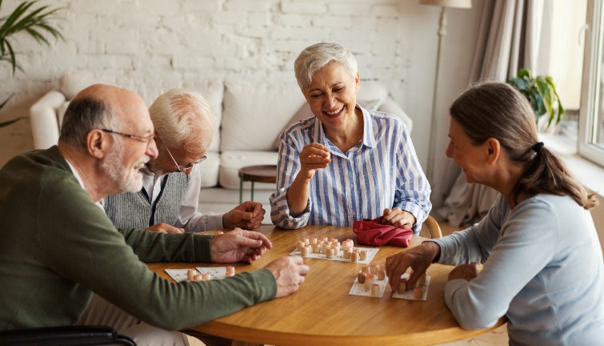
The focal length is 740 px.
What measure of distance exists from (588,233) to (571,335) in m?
0.25

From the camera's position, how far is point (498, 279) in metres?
1.69

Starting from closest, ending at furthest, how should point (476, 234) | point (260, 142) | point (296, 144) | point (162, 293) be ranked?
point (162, 293)
point (476, 234)
point (296, 144)
point (260, 142)

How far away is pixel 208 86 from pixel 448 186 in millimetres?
2076

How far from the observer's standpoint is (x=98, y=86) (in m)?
1.86

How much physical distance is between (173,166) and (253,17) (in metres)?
3.56

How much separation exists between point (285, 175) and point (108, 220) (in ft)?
3.38

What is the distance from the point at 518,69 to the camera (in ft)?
17.7

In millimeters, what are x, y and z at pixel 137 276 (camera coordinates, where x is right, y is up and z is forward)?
(-380, -239, 1702)

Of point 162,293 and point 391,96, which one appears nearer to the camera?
point 162,293

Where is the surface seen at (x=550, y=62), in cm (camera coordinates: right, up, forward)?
(177, 78, 526)

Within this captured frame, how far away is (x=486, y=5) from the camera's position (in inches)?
221

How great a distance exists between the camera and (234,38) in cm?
586

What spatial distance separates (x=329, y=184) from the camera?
8.88 ft

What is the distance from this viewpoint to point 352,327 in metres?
1.70

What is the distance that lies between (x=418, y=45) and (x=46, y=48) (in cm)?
293

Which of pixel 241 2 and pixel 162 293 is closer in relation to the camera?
pixel 162 293

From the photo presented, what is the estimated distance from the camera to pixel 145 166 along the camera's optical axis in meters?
2.51

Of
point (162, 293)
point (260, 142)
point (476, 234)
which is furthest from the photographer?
point (260, 142)

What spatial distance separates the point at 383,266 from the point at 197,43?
4.06 m

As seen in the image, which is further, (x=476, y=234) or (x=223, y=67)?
(x=223, y=67)

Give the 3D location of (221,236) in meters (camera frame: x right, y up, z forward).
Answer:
(-0.24, -0.19, 2.17)

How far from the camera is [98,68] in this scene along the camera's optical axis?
579cm
